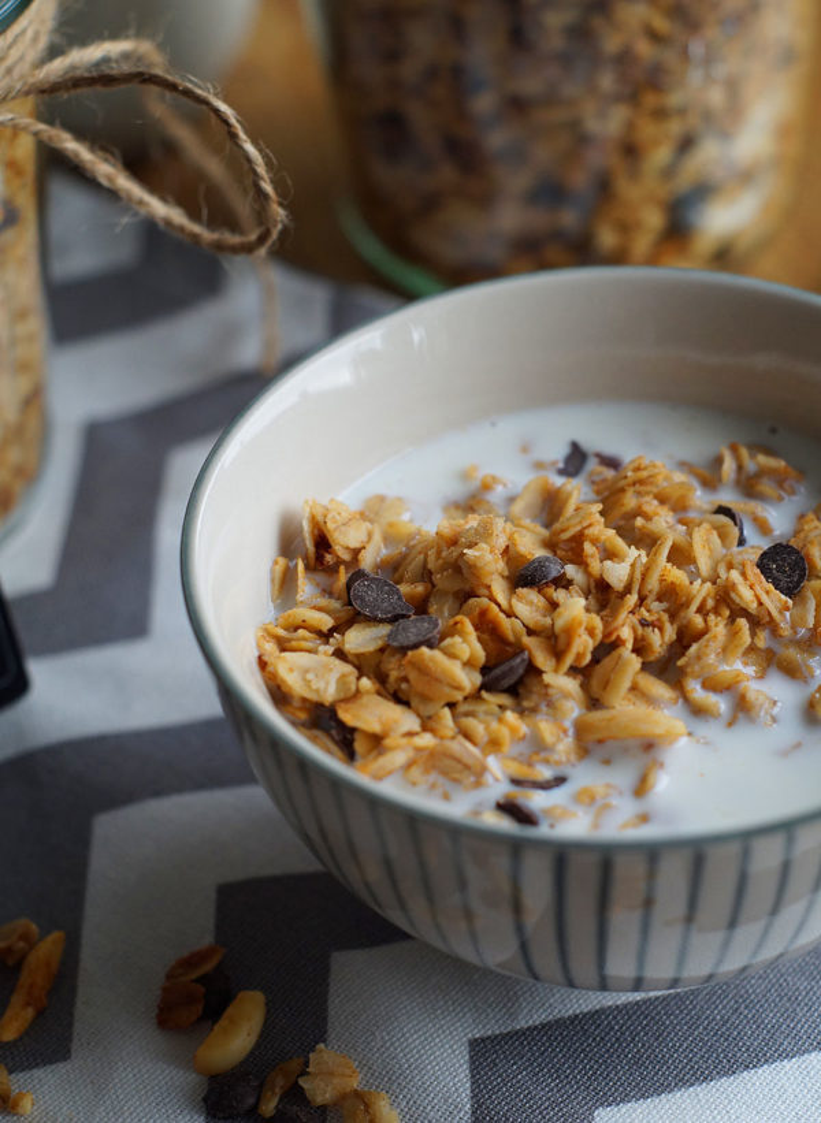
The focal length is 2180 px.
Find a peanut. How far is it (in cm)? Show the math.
Pixel: (233, 1034)
Edge pixels: (203, 1075), (262, 992)
Size in the image = sqrt((262 - 203)^2 + (1075 - 992)^2) = 102 px
Physical size: about 1.4 cm
Distance from the camera = focal length * physical size / size in the image = 2180 * 1.4 / 102 = 29.9 cm
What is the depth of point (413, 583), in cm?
30.5
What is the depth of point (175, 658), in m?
0.365
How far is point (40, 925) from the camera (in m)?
0.322
